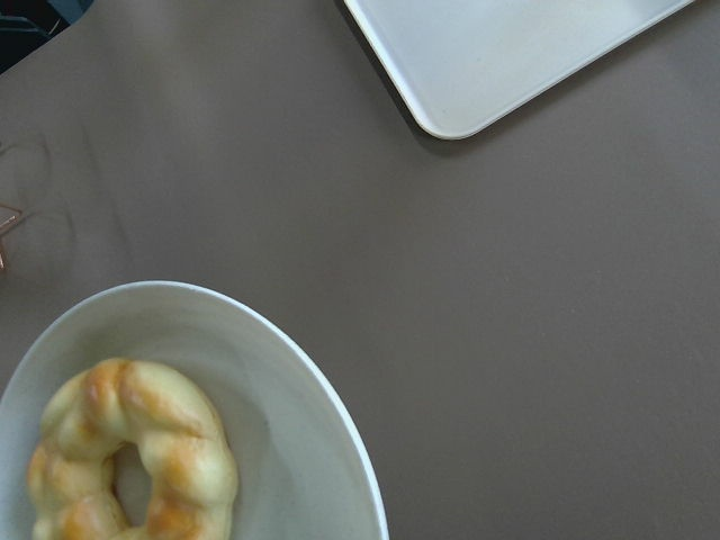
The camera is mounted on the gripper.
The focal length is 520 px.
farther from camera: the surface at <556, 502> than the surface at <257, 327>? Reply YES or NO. YES.
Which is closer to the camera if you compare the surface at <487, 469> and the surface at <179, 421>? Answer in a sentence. When the surface at <487, 469> and the surface at <179, 421> are compared by distance to the camera, the closer is the surface at <179, 421>.
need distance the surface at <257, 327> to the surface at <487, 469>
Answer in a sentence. The distance of the surface at <257, 327> from the surface at <487, 469> is about 24.3 cm.
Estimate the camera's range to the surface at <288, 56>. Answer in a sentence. The distance between the lens and the surface at <288, 56> is 46.1 cm.
